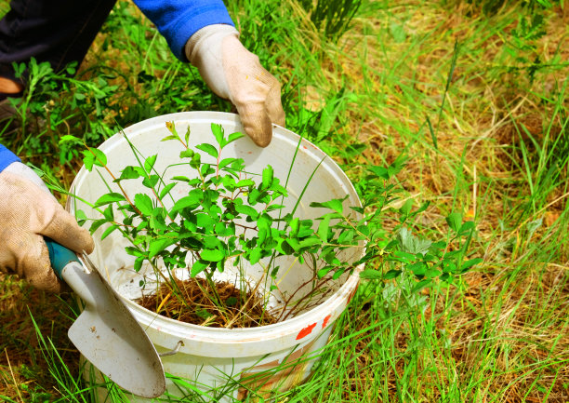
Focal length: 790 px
Can you tell whether the bucket rim is broader than 19 inches?
No.
Looking at this picture, how long is the green seedling plant @ (264, 225)?
Approximately 15.9 inches.
What's the range from the camera to the green seedling plant @ (264, 225)?
Approximately 29.9 inches.
